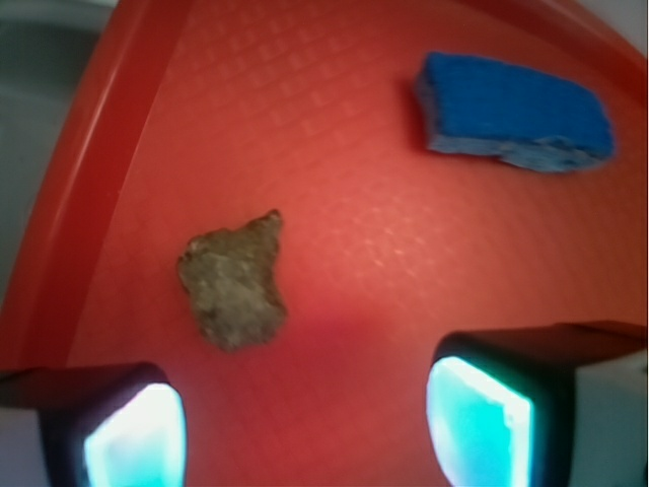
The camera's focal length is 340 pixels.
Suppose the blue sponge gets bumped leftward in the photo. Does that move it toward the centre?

yes

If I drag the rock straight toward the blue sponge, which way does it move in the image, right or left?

right

